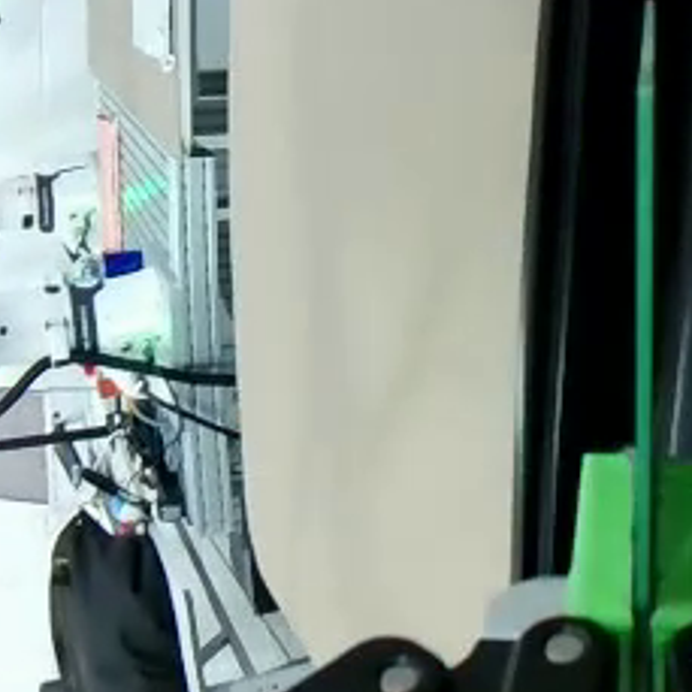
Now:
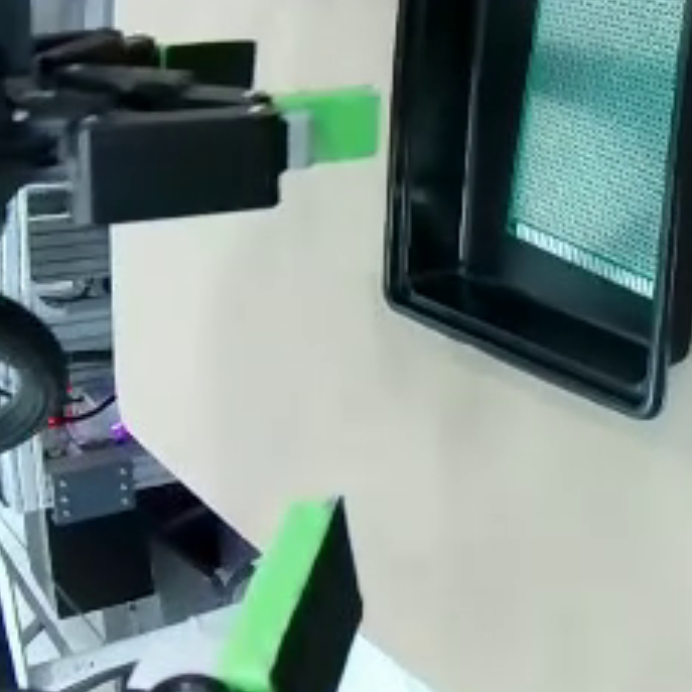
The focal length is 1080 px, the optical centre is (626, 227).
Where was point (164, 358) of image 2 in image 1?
[289, 514]
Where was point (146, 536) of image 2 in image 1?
hidden
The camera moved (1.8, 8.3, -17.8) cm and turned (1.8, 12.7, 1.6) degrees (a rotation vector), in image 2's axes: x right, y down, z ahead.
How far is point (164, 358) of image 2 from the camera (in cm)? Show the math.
Match in image 1: (289, 514)
Lens distortion: too large to triangulate
Depth ≈ 63.5 cm
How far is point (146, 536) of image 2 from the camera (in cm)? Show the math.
Match in image 1: hidden, so can't triangulate
Depth ≈ 248.6 cm
